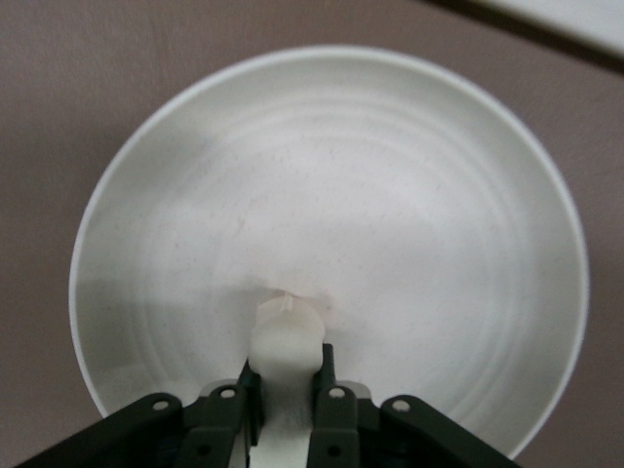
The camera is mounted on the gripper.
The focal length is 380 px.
Q1. Determine whether point (x=581, y=384) is positioned farther from the camera than the bun at (x=286, y=335). Answer yes or no.
A1. yes

Q2. How far do you reckon point (x=146, y=22) is from the bun at (x=286, y=335), in centimetres? No need to be exact. Answer in a sentence.
A2. The distance from point (x=146, y=22) to the bun at (x=286, y=335) is 13 cm.

Q3. For point (x=503, y=324) and point (x=146, y=22), which is farther from the camera? Answer in a sentence.
A3. Out of point (x=503, y=324) and point (x=146, y=22), the one further from the camera is point (x=503, y=324).

Q4. Point (x=245, y=319) vs point (x=296, y=67): is the first one nearer the camera? Answer yes or no.
A4. no

Q5. What distance separates point (x=120, y=143) from the camera, in centimetres? No need to be exact. Answer in a sentence.
A5. From the lens, point (x=120, y=143) is about 15 cm away.

Q6. What distance is point (x=47, y=51) from the camera at, in centimetres? No need to be exact. Answer in a sentence.
A6. The z-distance from the camera to point (x=47, y=51) is 14 cm.

Q7. What is the true 3D distance from point (x=245, y=319) to point (x=503, y=324), in centimetres? No need to be exact. Answer in a sentence.
A7. A straight line from point (x=245, y=319) to point (x=503, y=324) would be 12 cm long.

